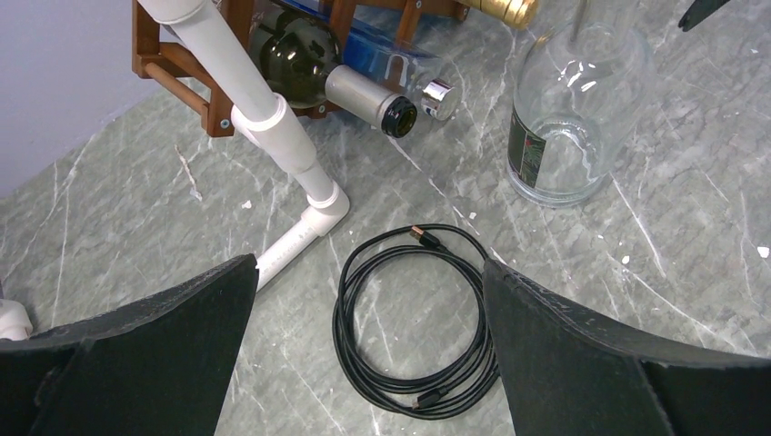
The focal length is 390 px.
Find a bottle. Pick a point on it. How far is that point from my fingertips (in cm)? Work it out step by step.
Where the fingertips would meet: pixel (368, 266), depth ≈ 14.9 cm
Bottle: pixel (585, 73), depth ≈ 25.4 cm
Forward = object depth − fingertip depth = 25.4 − 14.9 = 10.5 cm
Right of the fingertips ≈ 13.7 cm
Down from the fingertips ≈ -11.4 cm
Distance = √(forward² + right² + down²) = √(10.5² + 13.7² + (-11.4)²) = 20.7 cm
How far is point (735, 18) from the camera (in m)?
0.41
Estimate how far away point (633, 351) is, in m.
0.07
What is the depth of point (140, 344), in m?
0.08
